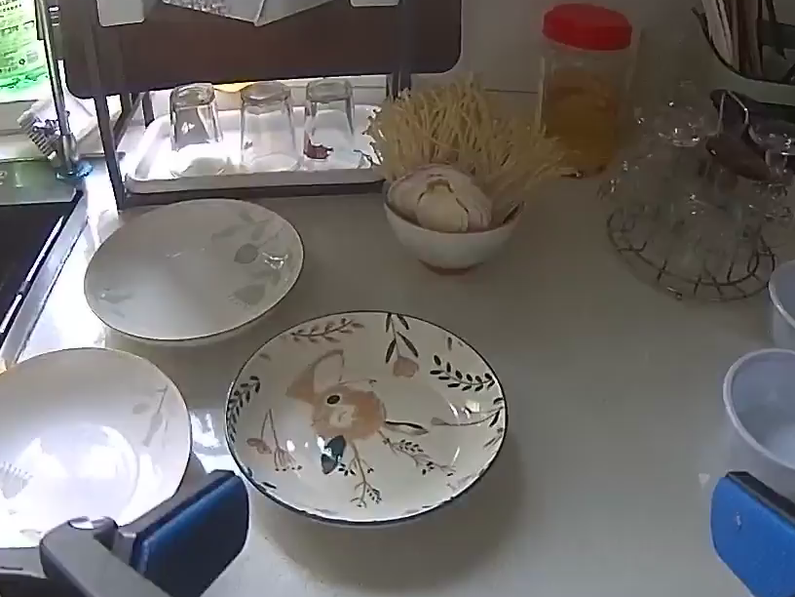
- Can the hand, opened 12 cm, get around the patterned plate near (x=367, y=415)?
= no
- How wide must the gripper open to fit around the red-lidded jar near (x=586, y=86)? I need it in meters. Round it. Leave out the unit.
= 0.09
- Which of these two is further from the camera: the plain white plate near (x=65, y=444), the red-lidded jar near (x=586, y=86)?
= red-lidded jar
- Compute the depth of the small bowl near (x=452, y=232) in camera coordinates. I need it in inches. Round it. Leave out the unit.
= 22
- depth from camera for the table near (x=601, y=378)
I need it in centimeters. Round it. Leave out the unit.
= 55
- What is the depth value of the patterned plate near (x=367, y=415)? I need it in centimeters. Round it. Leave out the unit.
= 49
